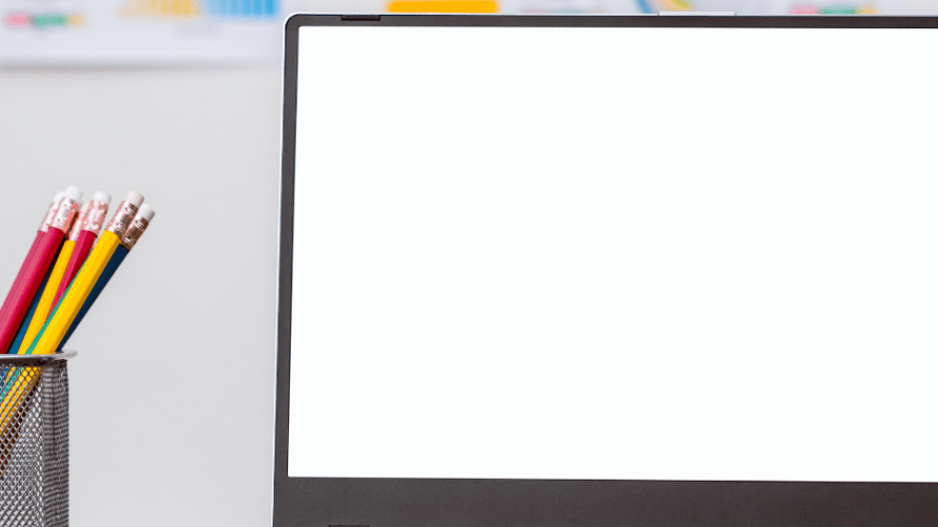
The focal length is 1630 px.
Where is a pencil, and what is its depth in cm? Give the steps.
Position in the image: (85, 278)
Opposite edges: (38, 354), (137, 190)
Apparent span = √((137 - 38)² + (354 - 190)²) = 192 px
True span ≈ 9.1 cm
Depth = focal length × true span / apparent span = 1630 × 9.1 / 192 = 77.3 cm
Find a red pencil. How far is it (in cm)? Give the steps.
Position in the image: (83, 238)
Opposite edges: (53, 309), (103, 191)
Apparent span = √((103 - 53)² + (309 - 191)²) = 128 px
True span ≈ 6.2 cm
Depth = focal length × true span / apparent span = 1630 × 6.2 / 128 = 79.0 cm
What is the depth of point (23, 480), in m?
0.754
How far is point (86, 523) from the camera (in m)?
1.005
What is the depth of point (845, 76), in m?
0.779
